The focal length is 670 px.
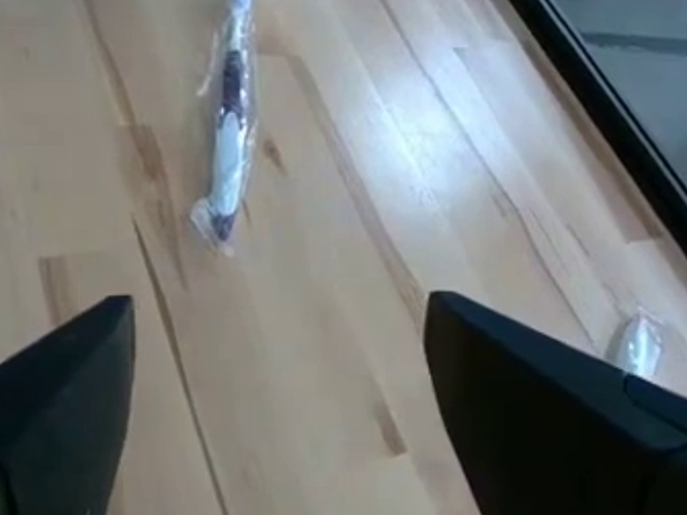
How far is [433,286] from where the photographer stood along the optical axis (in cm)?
34.6

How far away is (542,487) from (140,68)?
0.29 m

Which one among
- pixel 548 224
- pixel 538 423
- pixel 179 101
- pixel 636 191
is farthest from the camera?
pixel 636 191

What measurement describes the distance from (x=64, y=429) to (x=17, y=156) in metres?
0.23

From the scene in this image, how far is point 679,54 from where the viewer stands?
2842 mm

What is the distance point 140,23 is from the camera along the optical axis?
0.34m

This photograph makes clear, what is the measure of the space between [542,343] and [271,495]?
0.605ft

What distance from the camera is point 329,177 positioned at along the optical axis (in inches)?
13.72

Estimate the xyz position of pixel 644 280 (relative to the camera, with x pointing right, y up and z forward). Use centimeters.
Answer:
(17.8, -1.2, 43.7)

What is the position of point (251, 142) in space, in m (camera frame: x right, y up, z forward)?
(-0.046, 0.057, 0.328)

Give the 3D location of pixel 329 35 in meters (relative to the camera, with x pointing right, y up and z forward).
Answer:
(-0.009, 0.137, 0.409)

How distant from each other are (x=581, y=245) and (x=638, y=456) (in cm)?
37.4

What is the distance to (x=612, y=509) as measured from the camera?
2.80 inches

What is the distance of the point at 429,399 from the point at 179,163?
15.5 cm

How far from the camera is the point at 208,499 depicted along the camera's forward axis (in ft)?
0.78

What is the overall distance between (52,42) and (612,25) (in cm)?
277.4

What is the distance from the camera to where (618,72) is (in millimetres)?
2527

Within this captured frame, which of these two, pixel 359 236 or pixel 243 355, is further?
pixel 359 236

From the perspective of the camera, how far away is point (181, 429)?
0.24 m

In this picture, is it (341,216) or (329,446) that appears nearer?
(329,446)

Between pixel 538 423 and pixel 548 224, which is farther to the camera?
pixel 548 224

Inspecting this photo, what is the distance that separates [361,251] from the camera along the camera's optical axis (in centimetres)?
33.4

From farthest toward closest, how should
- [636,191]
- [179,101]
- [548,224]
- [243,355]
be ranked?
[636,191] > [548,224] > [179,101] > [243,355]
